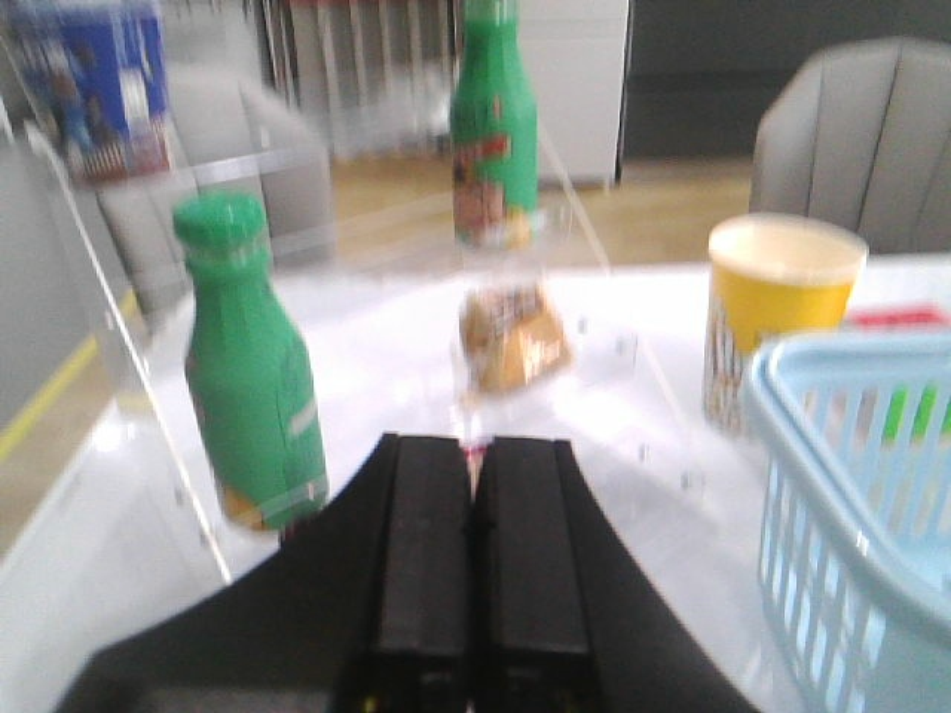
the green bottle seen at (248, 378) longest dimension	0.19 meters.
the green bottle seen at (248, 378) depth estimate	0.38 meters.
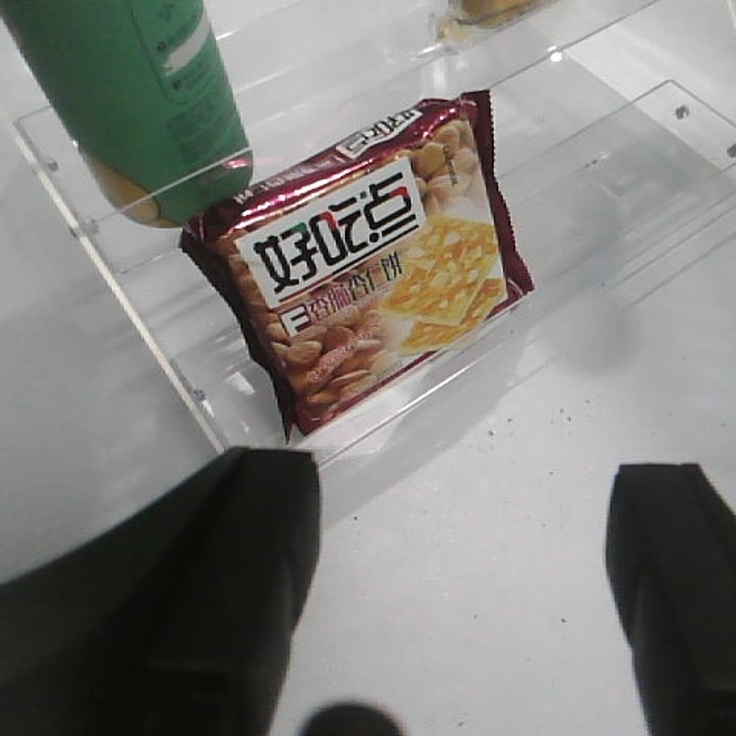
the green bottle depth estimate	0.26 meters.
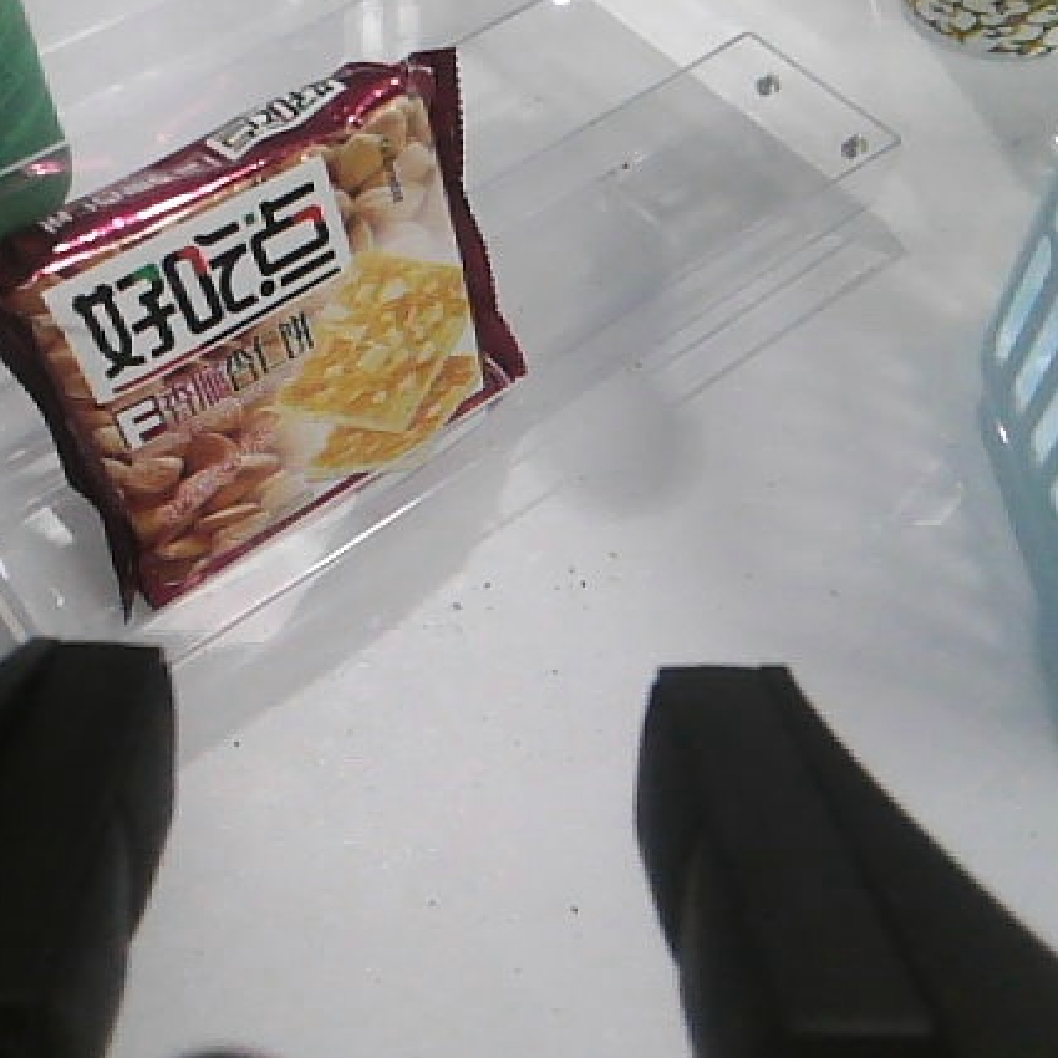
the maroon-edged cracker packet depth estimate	0.33 meters.
